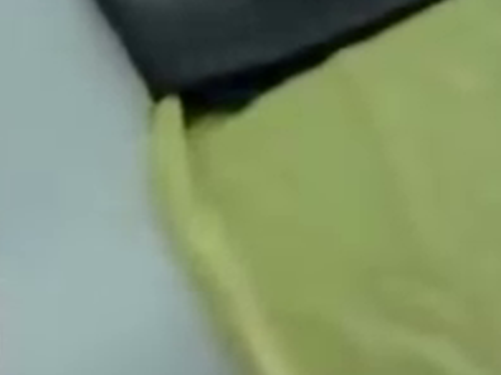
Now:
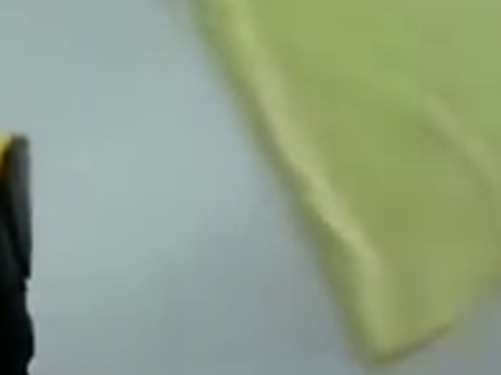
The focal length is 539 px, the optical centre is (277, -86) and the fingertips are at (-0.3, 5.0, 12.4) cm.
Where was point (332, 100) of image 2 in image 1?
[343, 370]
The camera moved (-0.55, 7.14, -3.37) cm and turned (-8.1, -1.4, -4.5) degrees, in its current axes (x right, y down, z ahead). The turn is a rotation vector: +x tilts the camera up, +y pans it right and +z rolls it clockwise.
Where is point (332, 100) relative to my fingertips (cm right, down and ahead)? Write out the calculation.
Same point in image 1: (343, 370)
Lens distortion: too large to triangulate
Estimated depth ≈ 19.3 cm
Right of the camera ≈ 2.1 cm
Down from the camera ≈ 6.9 cm
From the fingertips = (right, down, depth) − fingertips = (2.1, 6.9, 19.3) − (-0.3, 5.0, 12.4) = (2.4, 1.9, 6.9) cm
Between the fingers? no
